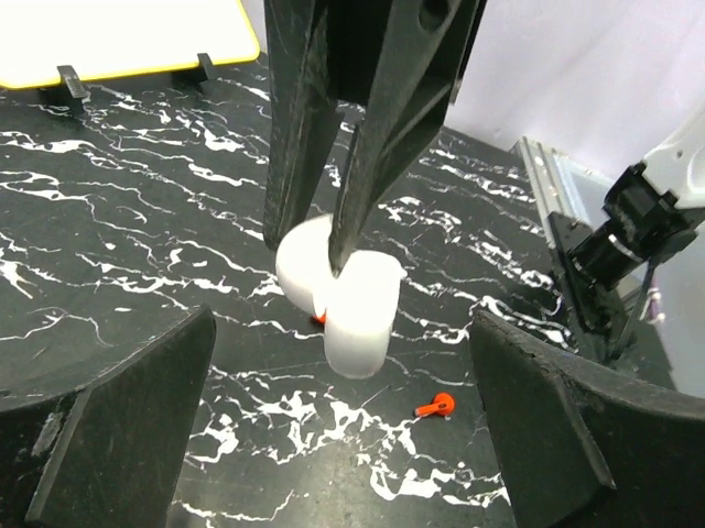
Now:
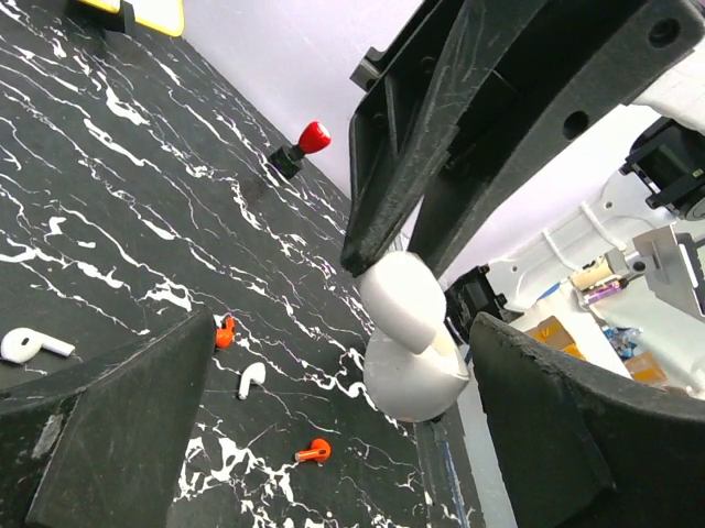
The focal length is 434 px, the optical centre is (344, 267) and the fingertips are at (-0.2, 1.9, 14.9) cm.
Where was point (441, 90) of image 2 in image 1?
[274, 53]
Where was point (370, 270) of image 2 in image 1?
[278, 247]
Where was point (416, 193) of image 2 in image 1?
[292, 162]
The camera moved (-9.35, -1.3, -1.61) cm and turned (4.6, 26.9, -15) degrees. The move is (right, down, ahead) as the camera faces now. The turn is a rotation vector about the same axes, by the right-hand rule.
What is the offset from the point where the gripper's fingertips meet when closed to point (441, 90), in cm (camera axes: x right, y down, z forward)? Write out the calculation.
Same point in image 1: (274, 53)
Lens distortion: small
Corrected for the turn = (274, 53) rotated by (-4.6, -26.9, 15) degrees = (108, 21)
Disparity in x = 108 - 441 = -333 px
Pixels from centre = 108 - 344 = -236 px
Depth = (focal length · move right - pixels from centre · move ahead) / disparity = (434 · (-9.35) - (-236) · (-1.61)) / (-333) = (-4057.9 - 379.96) / (-333) = -4437.86 / (-333) = 13.3 cm
Right of the camera = (x - centre x) · depth / focal length = (441 - 344) · 13.3 / 434 = 3.0 cm
Down from the camera = (y - centre y) · depth / focal length = (90 - 267) · 13.3 / 434 = -5.4 cm
From the fingertips = (right, down, depth) - fingertips = (3.0, -5.4, 13.3) - (-0.2, 1.9, 14.9) = (3.2, -7.3, -1.6) cm
Between the fingers? no
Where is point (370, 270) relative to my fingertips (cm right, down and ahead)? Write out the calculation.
Same point in image 1: (278, 247)
Lens distortion: small
Corrected for the turn = (278, 247) rotated by (-4.6, -26.9, 15) degrees = (42, 231)
Disparity in x = 42 - 370 = -328 px
Pixels from centre = 42 - 344 = -302 px
Depth = (focal length · move right - pixels from centre · move ahead) / disparity = (434 · (-9.35) - (-302) · (-1.61)) / (-328) = (-4057.9 - 486.22) / (-328) = -4544.12 / (-328) = 13.9 cm
Right of the camera = (x - centre x) · depth / focal length = (370 - 344) · 13.9 / 434 = 0.8 cm
Down from the camera = (y - centre y) · depth / focal length = (270 - 267) · 13.9 / 434 = 0.1 cm
From the fingertips = (right, down, depth) - fingertips = (0.8, 0.1, 13.9) - (-0.2, 1.9, 14.9) = (1.0, -1.8, -1.0) cm
Between the fingers? no
